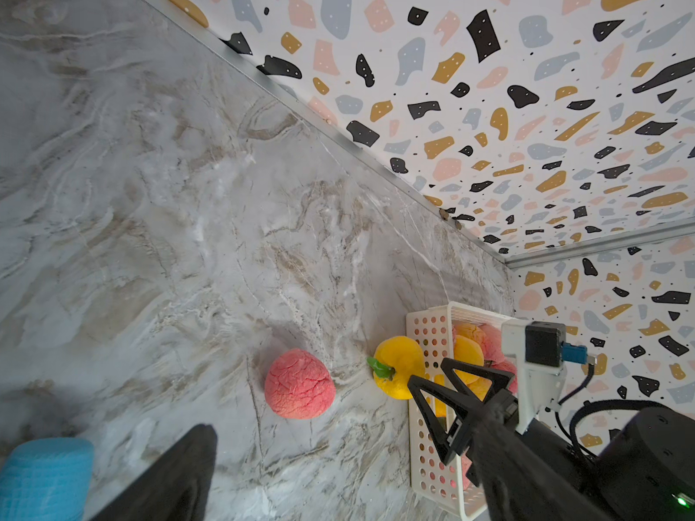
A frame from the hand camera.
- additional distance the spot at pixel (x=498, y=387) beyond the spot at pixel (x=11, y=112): 11.5 centimeters.
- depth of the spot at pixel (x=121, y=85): 25.0 centimeters.
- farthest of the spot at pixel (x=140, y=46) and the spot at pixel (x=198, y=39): The spot at pixel (x=198, y=39).
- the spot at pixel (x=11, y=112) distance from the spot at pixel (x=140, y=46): 11.5 centimeters.
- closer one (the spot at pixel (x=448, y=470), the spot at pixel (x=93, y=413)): The spot at pixel (x=93, y=413).
